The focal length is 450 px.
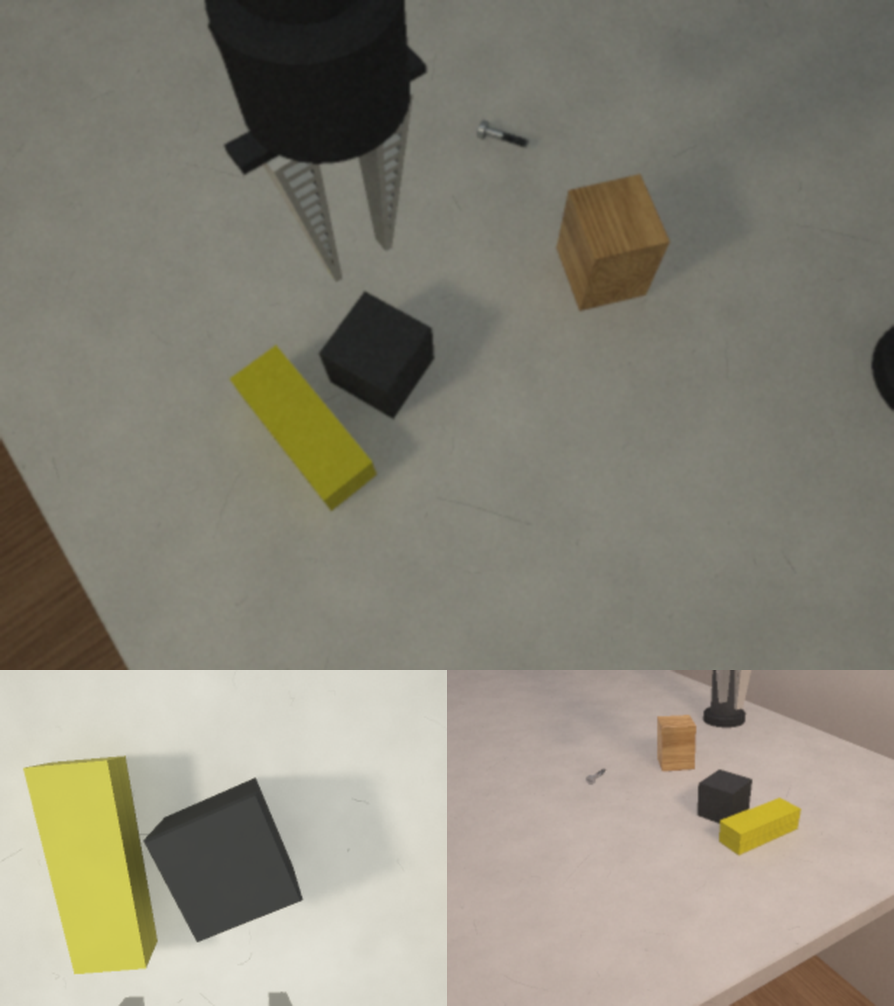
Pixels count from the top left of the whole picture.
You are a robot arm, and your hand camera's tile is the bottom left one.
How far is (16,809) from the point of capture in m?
0.256

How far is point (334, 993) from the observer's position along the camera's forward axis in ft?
0.895

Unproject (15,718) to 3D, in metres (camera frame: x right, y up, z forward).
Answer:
(-0.105, 0.059, 0.245)

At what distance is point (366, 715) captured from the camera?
233mm

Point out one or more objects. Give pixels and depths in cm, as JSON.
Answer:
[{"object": "block", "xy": [224, 862], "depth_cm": 20.0}]

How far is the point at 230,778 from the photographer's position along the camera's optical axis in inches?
9.65

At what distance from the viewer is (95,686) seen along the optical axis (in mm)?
239

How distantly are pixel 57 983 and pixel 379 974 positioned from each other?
201 millimetres

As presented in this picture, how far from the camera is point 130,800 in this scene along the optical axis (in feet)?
0.808

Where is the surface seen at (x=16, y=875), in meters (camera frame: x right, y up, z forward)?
(-0.117, -0.022, 0.266)

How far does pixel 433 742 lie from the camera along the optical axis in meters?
0.234

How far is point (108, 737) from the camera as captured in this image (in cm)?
24.4
